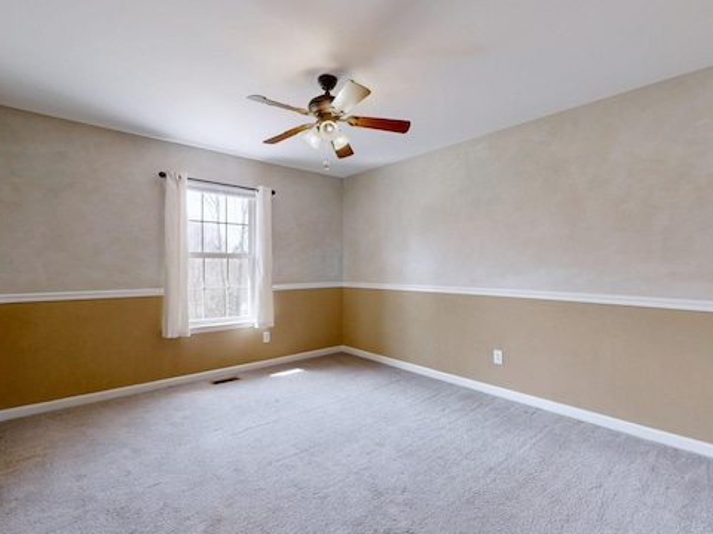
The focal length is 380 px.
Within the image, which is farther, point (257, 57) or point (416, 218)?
point (416, 218)

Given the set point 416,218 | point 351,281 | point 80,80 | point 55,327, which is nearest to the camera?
point 80,80

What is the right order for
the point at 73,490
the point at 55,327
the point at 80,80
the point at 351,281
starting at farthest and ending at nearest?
the point at 351,281
the point at 55,327
the point at 80,80
the point at 73,490

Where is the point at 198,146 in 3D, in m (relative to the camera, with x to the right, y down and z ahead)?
(-1.63, -1.24, 3.88)

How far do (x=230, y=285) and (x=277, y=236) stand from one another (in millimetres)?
793

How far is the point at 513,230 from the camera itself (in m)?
3.44

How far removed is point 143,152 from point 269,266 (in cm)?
169

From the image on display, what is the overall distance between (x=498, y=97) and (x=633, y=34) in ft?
2.84

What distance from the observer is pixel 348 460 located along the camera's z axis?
2.39m

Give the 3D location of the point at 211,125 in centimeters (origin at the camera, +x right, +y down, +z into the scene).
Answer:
(-128, -125, 333)

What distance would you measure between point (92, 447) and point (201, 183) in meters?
2.52

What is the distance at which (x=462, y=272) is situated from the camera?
3.86 meters

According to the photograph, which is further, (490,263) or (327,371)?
(327,371)

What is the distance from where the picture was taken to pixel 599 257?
2.94 m

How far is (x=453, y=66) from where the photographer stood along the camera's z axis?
2422 millimetres

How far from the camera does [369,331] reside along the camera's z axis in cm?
487

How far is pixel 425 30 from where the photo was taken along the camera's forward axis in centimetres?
205

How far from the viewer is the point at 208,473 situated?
7.26 ft

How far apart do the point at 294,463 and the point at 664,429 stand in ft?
8.09

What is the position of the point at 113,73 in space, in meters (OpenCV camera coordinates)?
(-1.59, -1.26, 2.44)

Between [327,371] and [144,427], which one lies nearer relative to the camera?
[144,427]

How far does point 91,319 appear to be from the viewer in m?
3.29

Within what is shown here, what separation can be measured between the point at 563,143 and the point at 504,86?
80cm
